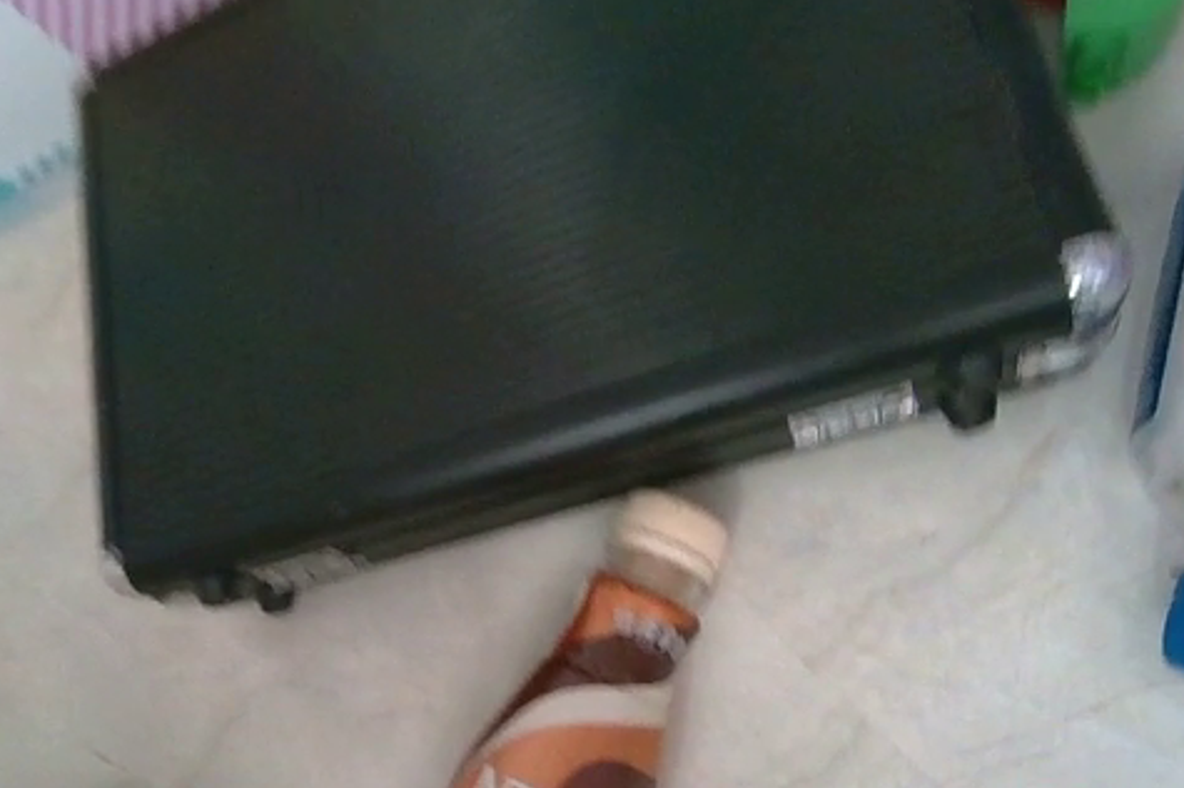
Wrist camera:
The true width of the white cap is 19 mm.
The longest visible dimension of the white cap is 31 mm.
Measured in 3D, the distance from the white cap near (666, 527) to the black box near (567, 195) is 96 mm.
